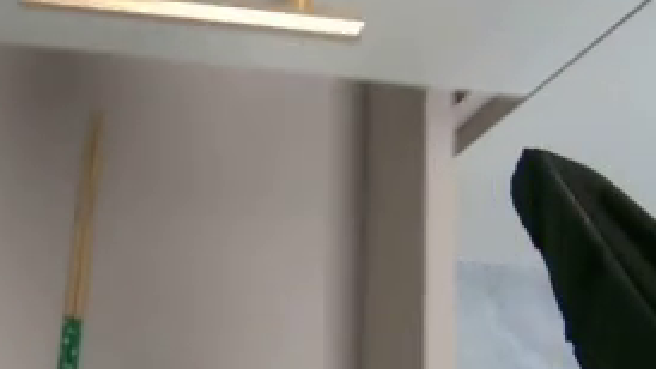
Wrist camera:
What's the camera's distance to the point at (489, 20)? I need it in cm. 43 cm
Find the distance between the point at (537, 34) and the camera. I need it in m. 0.44 m
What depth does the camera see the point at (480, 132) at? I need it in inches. 22 in
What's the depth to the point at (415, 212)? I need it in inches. 21 in
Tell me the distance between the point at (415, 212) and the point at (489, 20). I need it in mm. 144 mm
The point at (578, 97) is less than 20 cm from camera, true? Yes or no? No
